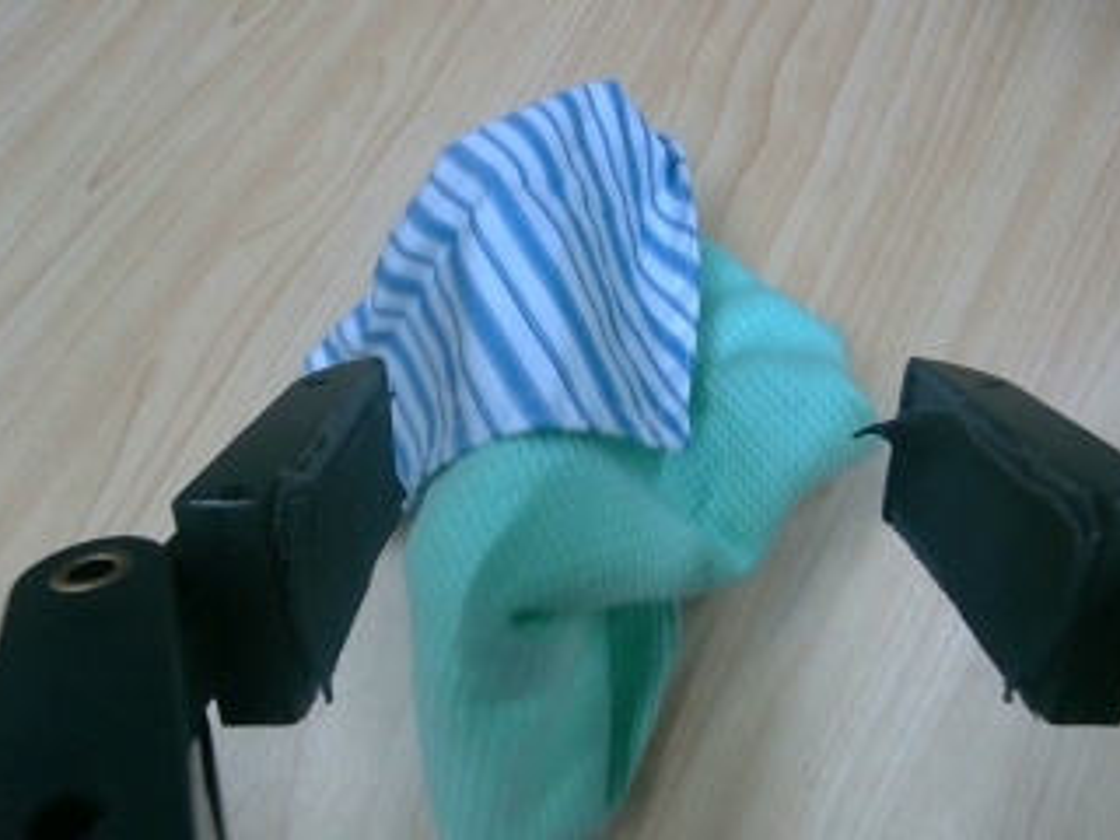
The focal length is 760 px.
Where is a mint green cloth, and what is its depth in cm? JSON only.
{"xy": [544, 638], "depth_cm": 14.4}
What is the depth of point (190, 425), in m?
0.208
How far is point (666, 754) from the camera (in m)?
0.165
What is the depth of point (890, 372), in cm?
19.1
